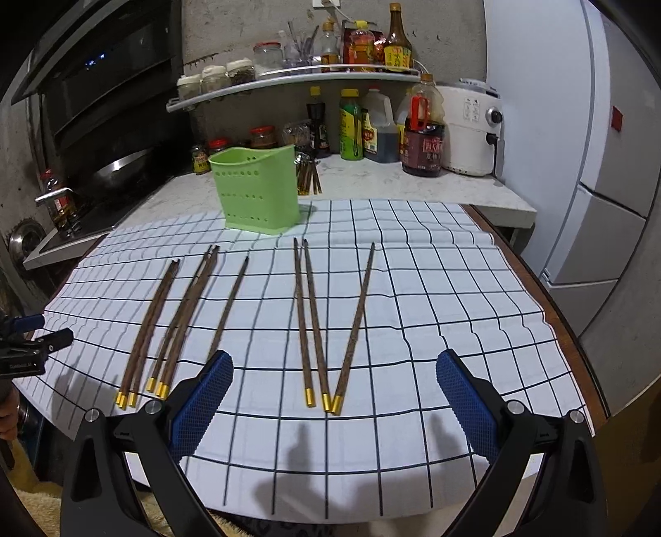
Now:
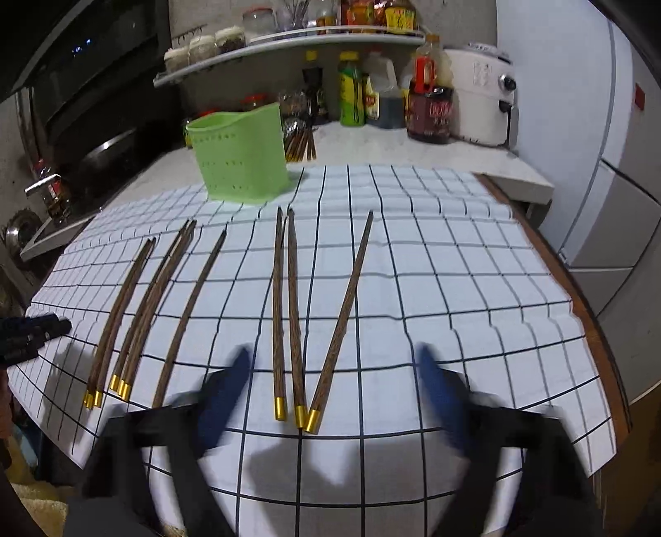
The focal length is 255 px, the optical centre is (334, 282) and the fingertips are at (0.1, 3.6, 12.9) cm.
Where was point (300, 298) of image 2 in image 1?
[319, 313]
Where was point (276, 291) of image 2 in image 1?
[300, 307]
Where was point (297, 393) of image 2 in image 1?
[323, 384]
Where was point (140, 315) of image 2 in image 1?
[174, 327]
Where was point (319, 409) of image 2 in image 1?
[341, 395]
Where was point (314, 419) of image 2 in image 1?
[338, 403]
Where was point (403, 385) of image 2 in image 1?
[404, 376]
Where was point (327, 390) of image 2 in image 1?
[346, 381]
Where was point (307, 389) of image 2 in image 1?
[330, 382]
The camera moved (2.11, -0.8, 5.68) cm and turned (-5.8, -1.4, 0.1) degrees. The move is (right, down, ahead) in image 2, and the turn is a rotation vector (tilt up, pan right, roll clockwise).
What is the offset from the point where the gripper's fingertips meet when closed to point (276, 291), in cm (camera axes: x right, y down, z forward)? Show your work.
Match in image 1: (300, 307)
Lens distortion: small
Without the rotation = (300, 307) rotated by (5.8, 1.4, -0.1) degrees = (306, 281)
Disparity in x = 306 − 276 = 30 px
Pixels from centre = 306 − 334 = -28 px
Depth = (focal length × move right − pixels from centre × move ahead) ÷ disparity = (255 × 2.11 − (-28) × 5.68) ÷ 30 = (538.05 − (-159.04)) ÷ 30 = 697.09 ÷ 30 = 23.2 cm
Right of the camera = (x − centre x) × depth ÷ focal length = (276 − 334) × 23.2 ÷ 255 = -5.3 cm
Down from the camera = (y − centre y) × depth ÷ focal length = (291 − 282) × 23.2 ÷ 255 = 0.8 cm
From the fingertips = (right, down, depth) − fingertips = (-5.3, 0.8, 23.2) − (0.1, 3.6, 12.9) = (-5.4, -2.8, 10.3) cm
Between the fingers? no
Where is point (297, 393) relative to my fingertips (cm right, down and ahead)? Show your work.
Match in image 1: (323, 384)
Lens distortion: small
Without the rotation = (323, 384) rotated by (5.8, 1.4, -0.1) degrees = (330, 355)
Disparity in y = 355 − 393 = -38 px
Pixels from centre = 355 − 282 = 73 px
Depth = (focal length × move down − pixels from centre × move ahead) ÷ disparity = (255 × (-0.8) − 73 × 5.68) ÷ (-38) = (-204 − 414.64) ÷ (-38) = -618.64 ÷ (-38) = 16.3 cm
Right of the camera ≈ -2.5 cm
Down from the camera ≈ 7.7 cm
From the fingertips = (right, down, depth) − fingertips = (-2.5, 7.7, 16.3) − (0.1, 3.6, 12.9) = (-2.6, 4.1, 3.4) cm
Between the fingers? no
